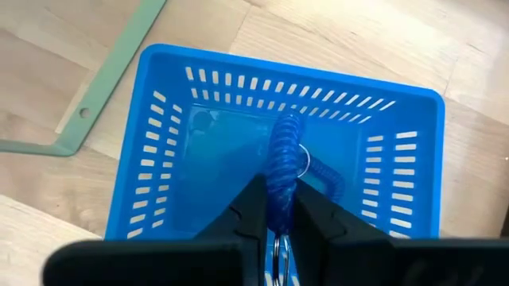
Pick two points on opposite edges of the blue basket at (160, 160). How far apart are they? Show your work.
Actual size ≈ 15.2 cm
Opposite edges: (123, 141), (443, 158)
Size in the image = √((443 - 123)² + (158 - 141)²) = 320 px
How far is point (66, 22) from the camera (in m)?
0.173
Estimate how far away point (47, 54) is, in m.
0.170
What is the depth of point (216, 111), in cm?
17.2
